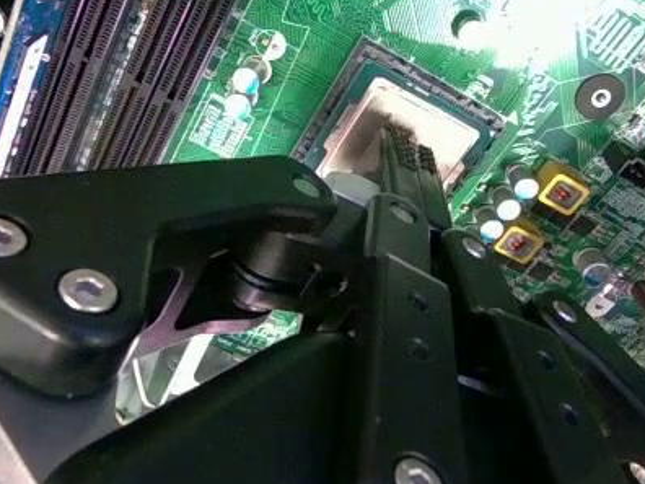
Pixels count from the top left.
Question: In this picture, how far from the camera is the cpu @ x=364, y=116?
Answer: 15.6 centimeters.

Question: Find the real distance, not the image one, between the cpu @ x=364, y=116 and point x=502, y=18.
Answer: 3.9 centimeters.

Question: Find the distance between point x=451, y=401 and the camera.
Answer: 7.7 centimeters.

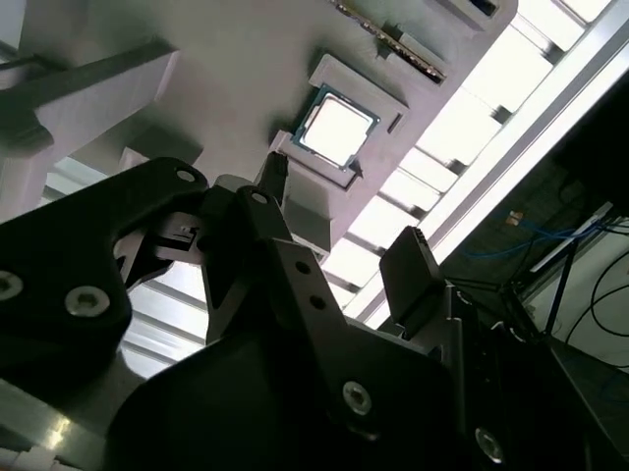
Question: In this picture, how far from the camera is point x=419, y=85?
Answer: 21.7 centimeters.

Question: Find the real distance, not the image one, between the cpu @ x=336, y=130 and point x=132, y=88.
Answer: 10.5 centimeters.

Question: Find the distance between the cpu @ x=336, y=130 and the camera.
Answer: 21.9 centimeters.

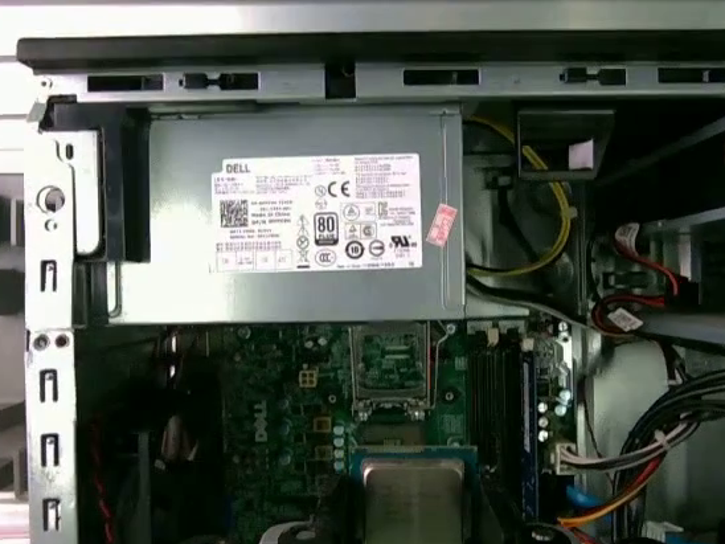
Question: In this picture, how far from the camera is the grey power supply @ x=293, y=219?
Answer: 19.7 centimeters.

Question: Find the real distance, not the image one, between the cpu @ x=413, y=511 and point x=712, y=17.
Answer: 39.4 centimeters.

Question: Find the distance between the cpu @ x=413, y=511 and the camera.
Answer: 14.4 centimeters.

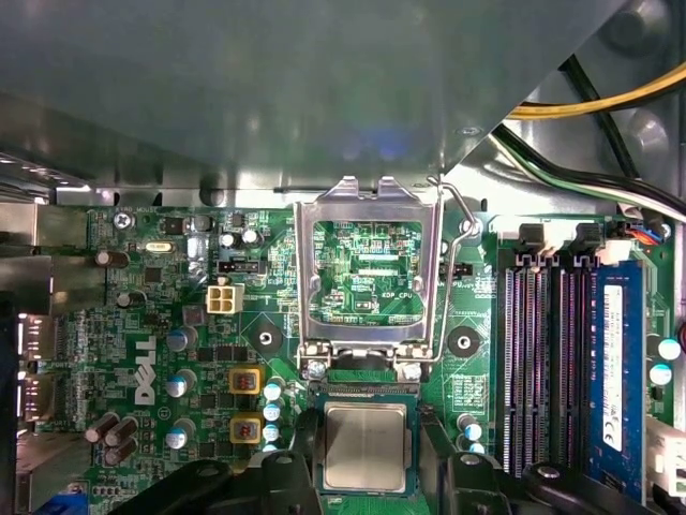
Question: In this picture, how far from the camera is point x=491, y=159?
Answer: 17.0 centimeters.

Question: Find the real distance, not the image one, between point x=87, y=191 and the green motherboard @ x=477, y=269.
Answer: 15.9 centimeters.

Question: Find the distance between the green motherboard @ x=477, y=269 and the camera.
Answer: 16.2 centimeters.

